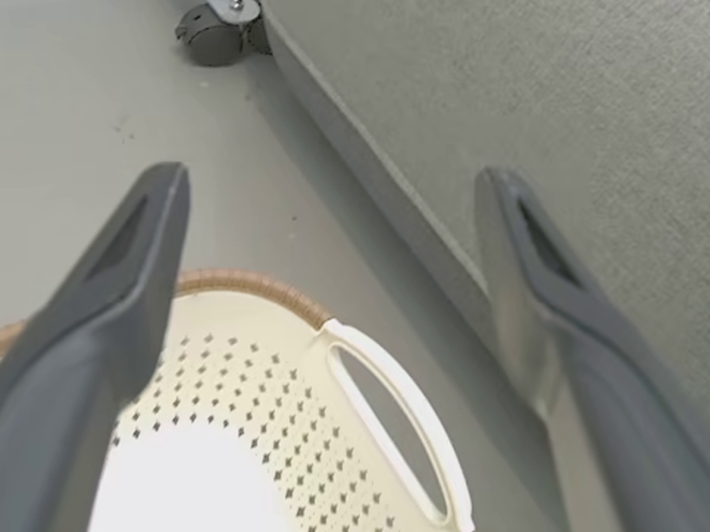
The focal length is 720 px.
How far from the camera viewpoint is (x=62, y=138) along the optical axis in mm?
581

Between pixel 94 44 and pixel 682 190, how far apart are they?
0.53 meters

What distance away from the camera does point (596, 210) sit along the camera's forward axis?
1.257 feet

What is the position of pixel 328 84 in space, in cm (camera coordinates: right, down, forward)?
(-1.9, -13.8, 53.4)

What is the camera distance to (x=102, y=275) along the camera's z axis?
0.08 meters

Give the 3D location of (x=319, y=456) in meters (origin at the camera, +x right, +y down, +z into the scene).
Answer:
(-0.020, 0.105, 0.422)

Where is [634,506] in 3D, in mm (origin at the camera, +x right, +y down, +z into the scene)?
(24, 21, 67)

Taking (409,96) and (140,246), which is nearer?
(140,246)

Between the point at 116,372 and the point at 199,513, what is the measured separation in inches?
15.83

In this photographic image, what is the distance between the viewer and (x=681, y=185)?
34.6 cm

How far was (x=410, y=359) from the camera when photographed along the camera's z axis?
569mm

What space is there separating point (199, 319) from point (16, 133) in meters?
0.30

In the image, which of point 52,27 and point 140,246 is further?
point 52,27

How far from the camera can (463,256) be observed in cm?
48.1

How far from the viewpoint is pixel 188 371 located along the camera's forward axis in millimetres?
426

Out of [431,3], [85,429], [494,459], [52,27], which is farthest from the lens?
[52,27]

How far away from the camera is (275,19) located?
0.56 m

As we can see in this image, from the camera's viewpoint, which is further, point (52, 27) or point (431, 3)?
point (52, 27)

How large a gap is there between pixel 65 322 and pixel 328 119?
0.50 meters

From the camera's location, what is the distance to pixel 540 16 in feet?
1.23

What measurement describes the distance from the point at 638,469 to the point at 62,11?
72.3 centimetres

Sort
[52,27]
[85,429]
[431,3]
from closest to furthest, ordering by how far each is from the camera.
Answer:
1. [85,429]
2. [431,3]
3. [52,27]

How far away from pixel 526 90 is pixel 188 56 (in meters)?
0.40
